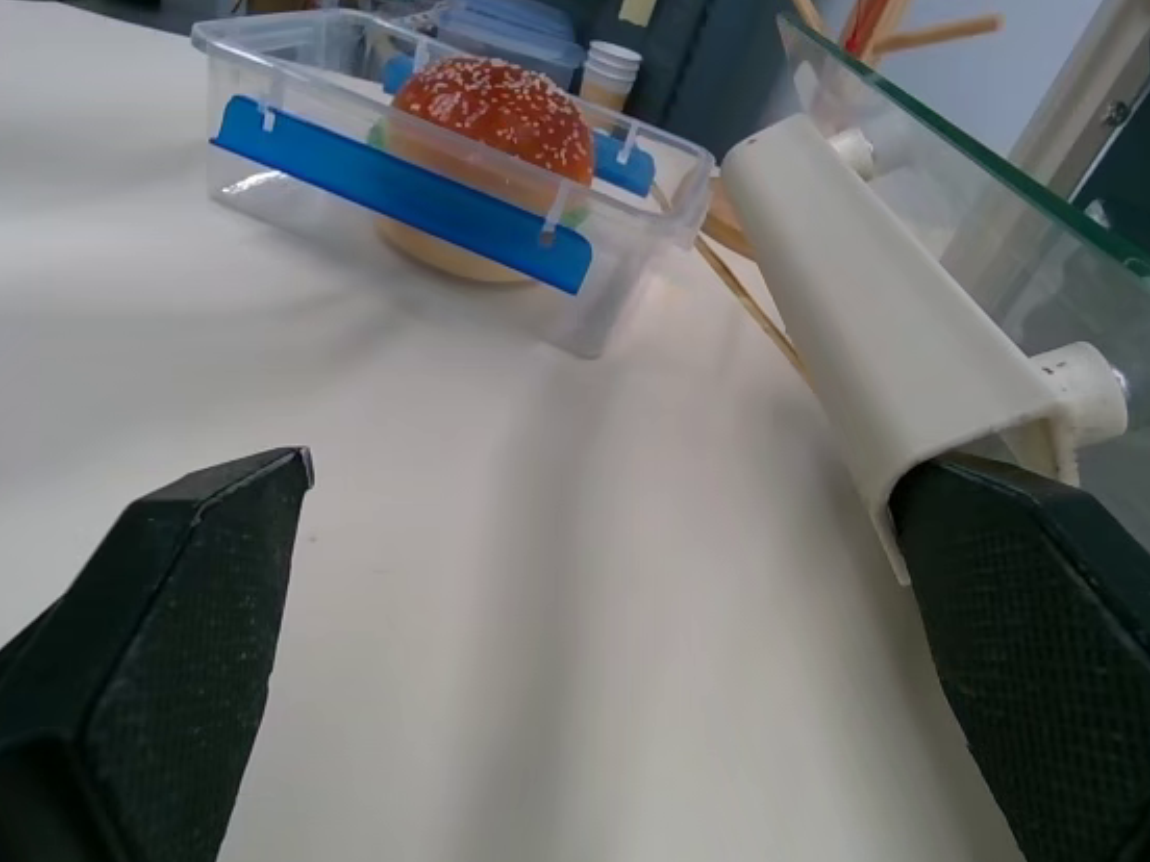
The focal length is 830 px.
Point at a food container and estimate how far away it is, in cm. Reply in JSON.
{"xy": [303, 113], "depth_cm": 30.4}
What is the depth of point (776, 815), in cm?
18.3
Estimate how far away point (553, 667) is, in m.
0.200
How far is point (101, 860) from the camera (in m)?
0.058
